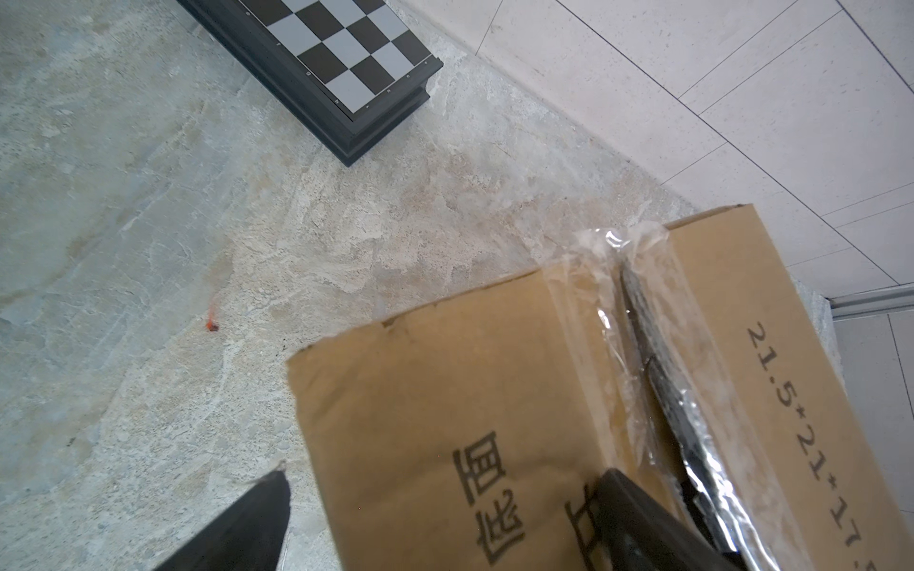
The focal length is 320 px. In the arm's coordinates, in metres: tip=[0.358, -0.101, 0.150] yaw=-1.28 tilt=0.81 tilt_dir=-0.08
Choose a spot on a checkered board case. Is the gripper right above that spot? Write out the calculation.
Checkered board case: pixel (337, 54)
Spot straight below the gripper: (439, 488)
Offset right in the picture ≈ -0.044 m
Offset up in the picture ≈ 0.273 m
Picture right, in the arm's axes = (cos(yaw), sin(yaw)) = (cos(-1.28), sin(-1.28)) = (0.287, -0.958)
Picture up, in the arm's axes = (-sin(yaw), cos(yaw)) = (0.958, 0.287)
Move = offset right × picture right + offset up × picture up = -0.044 × (0.287, -0.958) + 0.273 × (0.958, 0.287) = (0.249, 0.121) m
New position = tip + move = (0.358, -0.101) + (0.249, 0.121) = (0.607, 0.020) m
Distance to move = √(0.249² + 0.121²) = 0.277 m
Lined up (within 0.02 m)? 0.277 ≥ 0.02, so no
